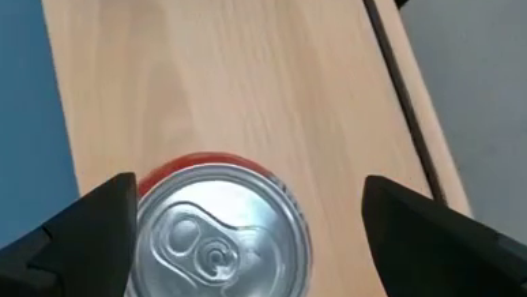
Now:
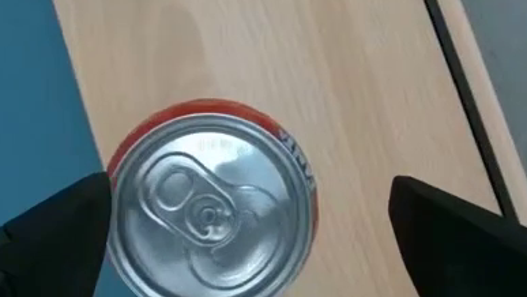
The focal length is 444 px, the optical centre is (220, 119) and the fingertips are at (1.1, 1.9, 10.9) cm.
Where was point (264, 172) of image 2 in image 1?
[263, 213]
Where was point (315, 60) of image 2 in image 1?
[290, 119]
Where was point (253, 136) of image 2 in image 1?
[250, 182]
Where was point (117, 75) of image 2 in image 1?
[107, 129]
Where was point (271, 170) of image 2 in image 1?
[269, 211]
